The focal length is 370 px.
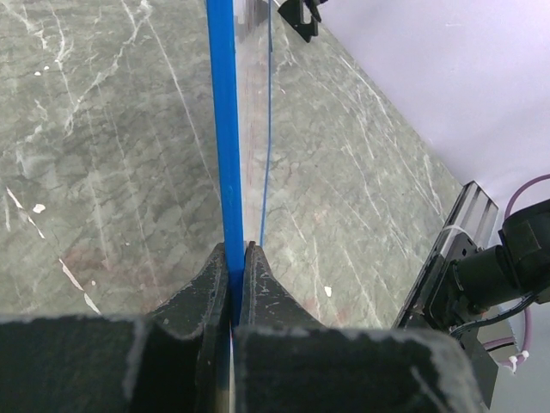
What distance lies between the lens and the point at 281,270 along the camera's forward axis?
327 millimetres

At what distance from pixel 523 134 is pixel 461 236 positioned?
22.2cm

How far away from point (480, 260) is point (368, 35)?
45.4cm

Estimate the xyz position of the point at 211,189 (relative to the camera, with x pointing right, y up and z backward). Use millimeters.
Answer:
(-56, 15, -327)

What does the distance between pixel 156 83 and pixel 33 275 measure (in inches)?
8.49

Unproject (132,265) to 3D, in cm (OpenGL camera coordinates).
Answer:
(-9.9, -4.1, -25.2)

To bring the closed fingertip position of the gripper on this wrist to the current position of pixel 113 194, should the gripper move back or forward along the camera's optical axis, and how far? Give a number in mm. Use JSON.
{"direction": "forward", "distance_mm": 121}

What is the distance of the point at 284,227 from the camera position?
0.35 meters

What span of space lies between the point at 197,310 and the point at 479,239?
603mm

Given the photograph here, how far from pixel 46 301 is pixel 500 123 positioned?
68.3 centimetres

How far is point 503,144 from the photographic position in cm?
63.8

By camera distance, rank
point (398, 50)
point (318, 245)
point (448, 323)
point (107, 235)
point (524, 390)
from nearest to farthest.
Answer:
point (107, 235) → point (318, 245) → point (448, 323) → point (524, 390) → point (398, 50)

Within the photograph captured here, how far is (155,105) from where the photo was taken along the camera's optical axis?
33.8 centimetres

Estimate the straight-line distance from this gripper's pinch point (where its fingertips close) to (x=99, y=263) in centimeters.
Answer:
13.9

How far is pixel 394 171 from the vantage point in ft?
1.77

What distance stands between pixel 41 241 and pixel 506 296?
45.6 centimetres

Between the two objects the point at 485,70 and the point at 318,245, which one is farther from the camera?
the point at 485,70

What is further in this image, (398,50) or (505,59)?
(398,50)

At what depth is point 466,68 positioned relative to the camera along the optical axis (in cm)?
62.0

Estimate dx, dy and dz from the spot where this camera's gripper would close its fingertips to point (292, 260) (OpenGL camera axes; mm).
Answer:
(28, -31, -192)

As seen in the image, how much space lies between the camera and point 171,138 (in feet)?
1.08

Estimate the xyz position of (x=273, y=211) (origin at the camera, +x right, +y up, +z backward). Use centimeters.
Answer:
(-0.2, -0.5, -35.9)

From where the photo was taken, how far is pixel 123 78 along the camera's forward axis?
0.33 metres

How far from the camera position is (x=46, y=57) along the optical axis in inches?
11.62

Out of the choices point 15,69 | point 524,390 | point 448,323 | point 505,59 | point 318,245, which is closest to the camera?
point 15,69

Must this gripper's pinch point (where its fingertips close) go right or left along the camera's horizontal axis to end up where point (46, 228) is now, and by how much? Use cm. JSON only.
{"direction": "left", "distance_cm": 13.4}
